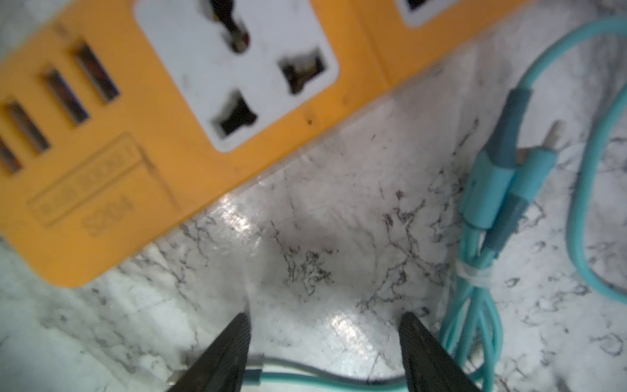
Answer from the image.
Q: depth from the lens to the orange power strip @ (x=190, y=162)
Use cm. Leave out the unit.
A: 5.4
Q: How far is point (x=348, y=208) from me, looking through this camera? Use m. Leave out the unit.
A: 0.081
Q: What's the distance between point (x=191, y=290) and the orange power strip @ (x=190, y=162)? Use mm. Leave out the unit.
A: 60
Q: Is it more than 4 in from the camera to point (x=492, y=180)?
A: Nope
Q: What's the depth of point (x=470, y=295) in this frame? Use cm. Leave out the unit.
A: 8.2
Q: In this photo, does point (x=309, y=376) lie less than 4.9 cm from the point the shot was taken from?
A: Nope
